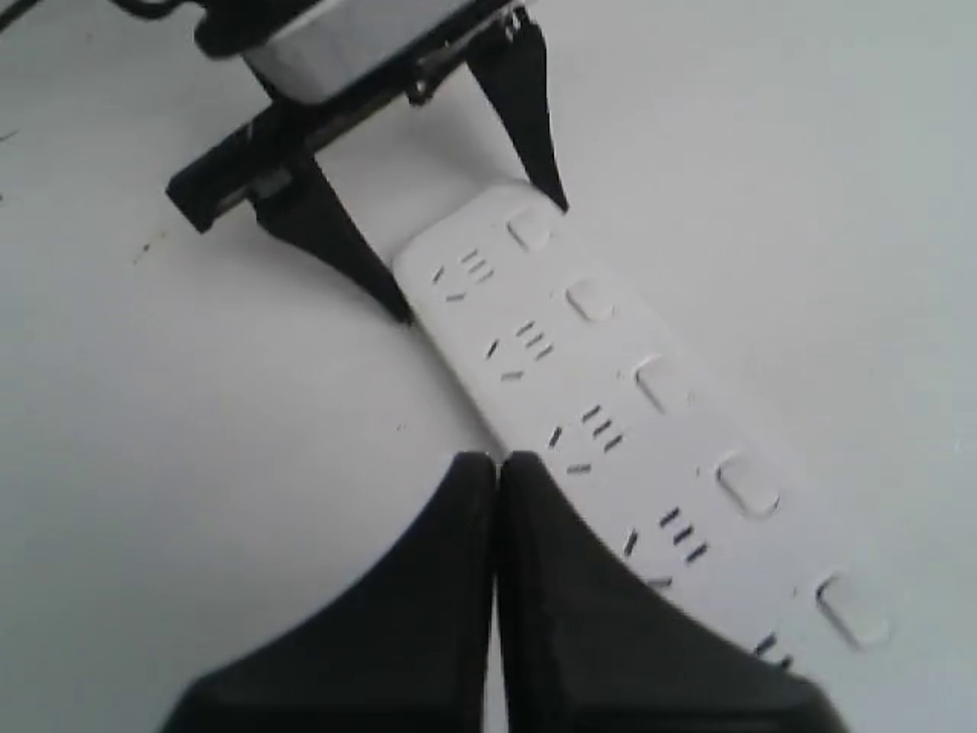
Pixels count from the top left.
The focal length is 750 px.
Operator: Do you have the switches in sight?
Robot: yes
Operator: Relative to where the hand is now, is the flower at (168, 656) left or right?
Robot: can't see any flower
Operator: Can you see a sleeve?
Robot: no
